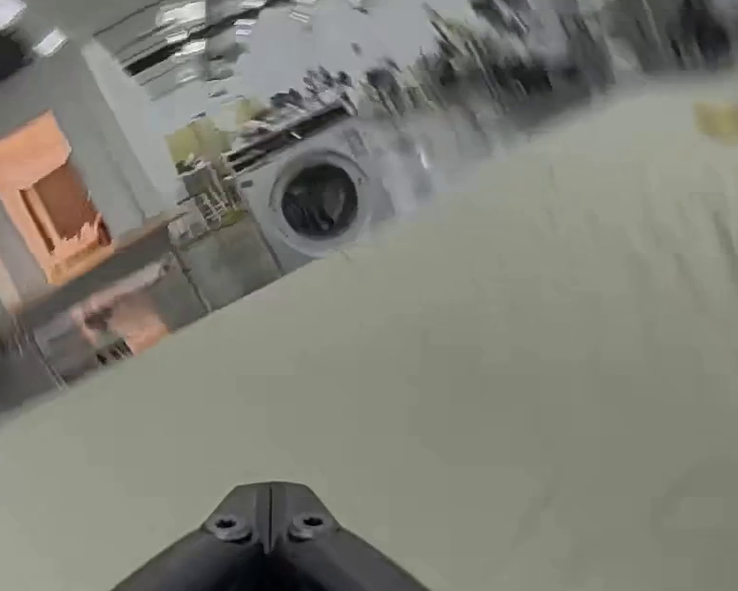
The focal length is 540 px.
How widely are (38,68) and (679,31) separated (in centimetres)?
730.0

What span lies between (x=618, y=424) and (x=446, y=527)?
0.564 ft

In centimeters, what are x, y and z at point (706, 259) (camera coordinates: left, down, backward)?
(-40.7, -3.5, -57.5)

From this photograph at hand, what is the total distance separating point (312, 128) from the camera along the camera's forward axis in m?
2.273

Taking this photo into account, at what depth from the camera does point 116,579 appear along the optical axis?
500 millimetres

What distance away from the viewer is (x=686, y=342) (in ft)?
1.592

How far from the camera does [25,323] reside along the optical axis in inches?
74.88

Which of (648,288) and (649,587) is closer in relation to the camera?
(649,587)

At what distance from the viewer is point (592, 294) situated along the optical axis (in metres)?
0.632

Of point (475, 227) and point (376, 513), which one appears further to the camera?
point (475, 227)

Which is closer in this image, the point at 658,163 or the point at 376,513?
the point at 376,513

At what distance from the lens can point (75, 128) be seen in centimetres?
611.0

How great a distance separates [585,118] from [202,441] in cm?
119.8

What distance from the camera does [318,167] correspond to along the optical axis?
93.46 inches

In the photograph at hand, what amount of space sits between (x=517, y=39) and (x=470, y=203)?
476.2 centimetres

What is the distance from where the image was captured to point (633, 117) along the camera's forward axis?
1143 mm

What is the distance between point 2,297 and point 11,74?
302.4 centimetres

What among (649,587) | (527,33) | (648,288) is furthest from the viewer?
(527,33)

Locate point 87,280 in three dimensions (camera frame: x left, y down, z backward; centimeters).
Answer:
(110.1, -4.9, -192.4)

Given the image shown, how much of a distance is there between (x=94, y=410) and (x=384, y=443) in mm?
684

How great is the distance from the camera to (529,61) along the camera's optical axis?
16.153 ft

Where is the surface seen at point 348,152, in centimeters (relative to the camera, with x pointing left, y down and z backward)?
(8.2, -63.6, -235.6)

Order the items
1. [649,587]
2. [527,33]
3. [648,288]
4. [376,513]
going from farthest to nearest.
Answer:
1. [527,33]
2. [648,288]
3. [376,513]
4. [649,587]
